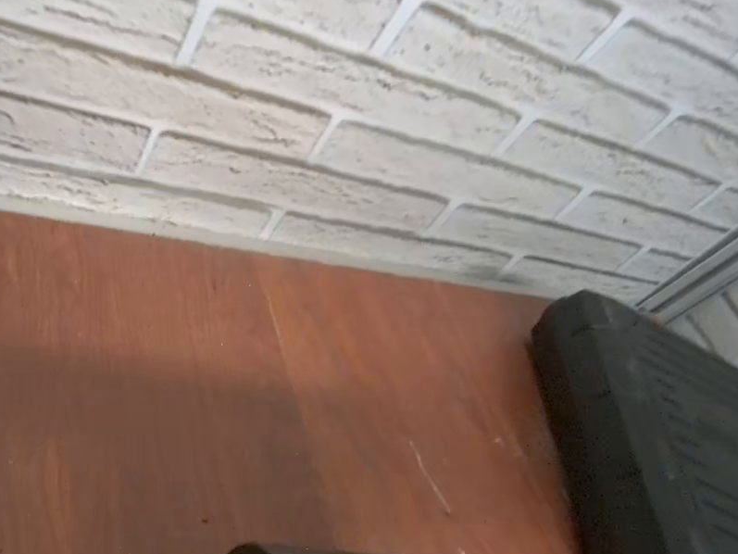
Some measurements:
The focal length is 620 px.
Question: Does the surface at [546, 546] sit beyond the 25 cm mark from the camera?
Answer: yes

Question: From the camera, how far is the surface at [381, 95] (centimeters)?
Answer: 48.1 cm

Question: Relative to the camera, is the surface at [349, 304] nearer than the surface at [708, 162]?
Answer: yes

